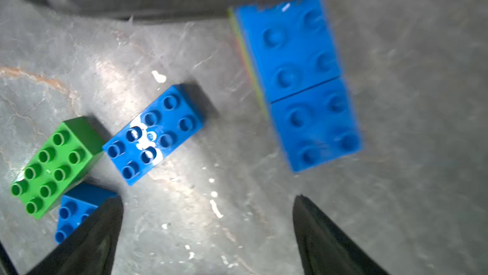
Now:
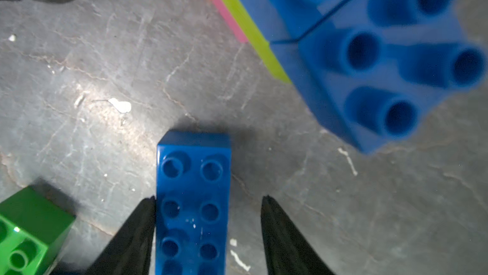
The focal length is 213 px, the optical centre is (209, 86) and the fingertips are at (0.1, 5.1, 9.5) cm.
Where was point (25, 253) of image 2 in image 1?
[79, 155]
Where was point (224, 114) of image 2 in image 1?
[228, 101]
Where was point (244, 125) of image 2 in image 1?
[240, 112]
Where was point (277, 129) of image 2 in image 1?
[262, 121]
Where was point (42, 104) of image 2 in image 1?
[106, 63]
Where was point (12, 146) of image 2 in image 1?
[79, 86]
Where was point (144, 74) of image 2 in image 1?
[180, 60]
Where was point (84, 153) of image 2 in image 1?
[126, 103]
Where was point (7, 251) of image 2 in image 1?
[67, 150]
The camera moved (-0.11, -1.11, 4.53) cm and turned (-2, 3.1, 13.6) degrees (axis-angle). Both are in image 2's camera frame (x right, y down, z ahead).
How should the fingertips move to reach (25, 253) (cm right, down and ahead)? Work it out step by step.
In image 1: (79, 155)
Lens distortion: small
With the camera's turn undone = (79, 155) rotated by (2, -3.1, -13.6) degrees = (84, 179)
Shift in y = 179 - 253 = -74 px
Pixels from centre = 179 - 86 = 93 px
Depth = (focal length * move down - pixels from centre * move ahead) / shift = (213 * (-1.11) - 93 * 4.53) / (-74) = (-236.43 - 421.29) / (-74) = -657.72 / (-74) = 8.9 cm
Right of the camera: about -7.7 cm
Down from the camera: about 6.5 cm
Offset = (right, down, depth) - fingertips = (-7.7, 6.5, 8.9) - (0.1, 5.1, 9.5) = (-7.8, 1.4, -0.6) cm
Between the fingers? no
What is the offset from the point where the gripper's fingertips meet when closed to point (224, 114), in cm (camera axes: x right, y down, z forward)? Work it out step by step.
In image 1: (228, 101)
Lens distortion: small
With the camera's turn undone = (228, 101) rotated by (2, -3.1, -13.6) degrees = (219, 90)
Shift in y = 90 - 114 = -24 px
Pixels from centre = 90 - 86 = 4 px
Depth = (focal length * move down - pixels from centre * move ahead) / shift = (213 * (-1.11) - 4 * 4.53) / (-24) = (-236.43 - 18.12) / (-24) = -254.55 / (-24) = 10.6 cm
Right of the camera = (x - centre x) * depth / focal length = (224 - 209) * 10.6 / 213 = 0.7 cm
Down from the camera = (y - centre y) * depth / focal length = (114 - 86) * 10.6 / 213 = 1.4 cm
Offset = (right, down, depth) - fingertips = (0.7, 1.4, 10.6) - (0.1, 5.1, 9.5) = (0.6, -3.7, 1.1) cm
Between the fingers? no
